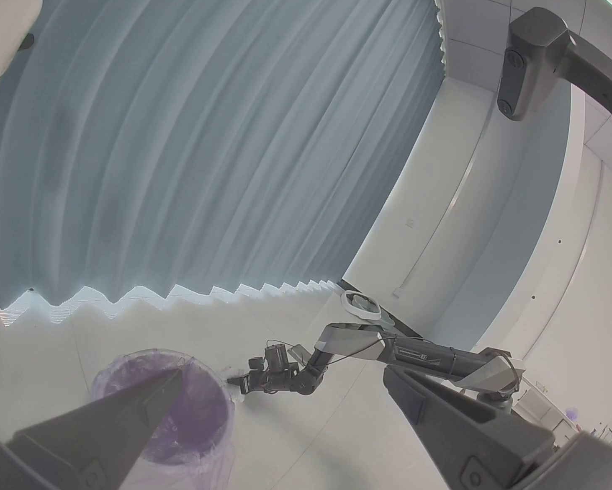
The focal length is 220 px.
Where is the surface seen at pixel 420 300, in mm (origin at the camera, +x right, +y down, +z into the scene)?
(1142, 528, 1993)

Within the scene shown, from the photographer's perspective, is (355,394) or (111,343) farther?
(355,394)

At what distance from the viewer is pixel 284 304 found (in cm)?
132.7

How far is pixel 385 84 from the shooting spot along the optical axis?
1.266 meters

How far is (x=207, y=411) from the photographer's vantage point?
0.314m

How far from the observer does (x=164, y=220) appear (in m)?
0.674

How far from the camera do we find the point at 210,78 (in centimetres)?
55.8

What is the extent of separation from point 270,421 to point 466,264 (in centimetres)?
211.0

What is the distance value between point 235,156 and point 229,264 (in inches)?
20.32

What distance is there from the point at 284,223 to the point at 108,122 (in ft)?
3.071

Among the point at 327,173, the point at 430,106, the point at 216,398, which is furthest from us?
the point at 430,106

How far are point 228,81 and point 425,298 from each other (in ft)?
7.350

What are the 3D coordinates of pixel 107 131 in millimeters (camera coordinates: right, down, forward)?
(-503, -316, 391)

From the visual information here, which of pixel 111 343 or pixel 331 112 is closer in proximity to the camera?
pixel 111 343

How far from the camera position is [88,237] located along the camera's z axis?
44.9 cm

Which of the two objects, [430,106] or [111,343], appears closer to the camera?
[111,343]

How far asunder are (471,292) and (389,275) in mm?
793

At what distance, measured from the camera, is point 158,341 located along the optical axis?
0.573 m

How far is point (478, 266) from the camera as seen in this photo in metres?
1.710

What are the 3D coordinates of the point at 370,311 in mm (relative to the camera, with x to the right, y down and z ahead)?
(588, 586, 1864)

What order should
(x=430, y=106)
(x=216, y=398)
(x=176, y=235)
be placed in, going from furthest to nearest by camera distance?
(x=430, y=106), (x=176, y=235), (x=216, y=398)

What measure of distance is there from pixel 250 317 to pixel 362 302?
128.5cm

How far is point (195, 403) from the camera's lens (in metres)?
0.329
